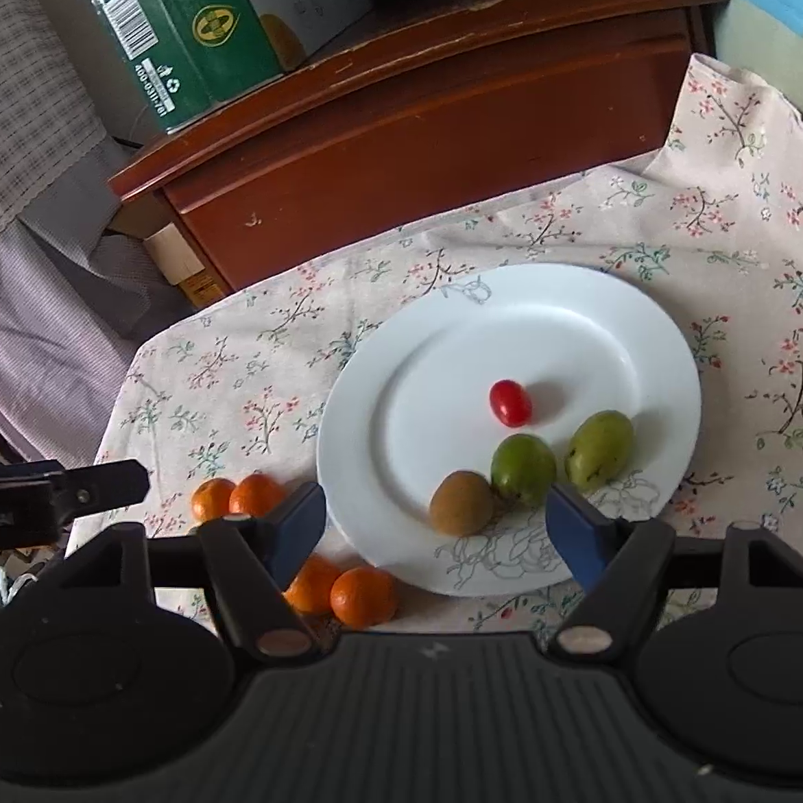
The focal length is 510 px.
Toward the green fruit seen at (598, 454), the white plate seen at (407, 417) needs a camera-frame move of 84 millimetres to the right, 9 millimetres down and 81 millimetres back.
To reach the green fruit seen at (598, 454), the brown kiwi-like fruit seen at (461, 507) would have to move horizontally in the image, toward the right.
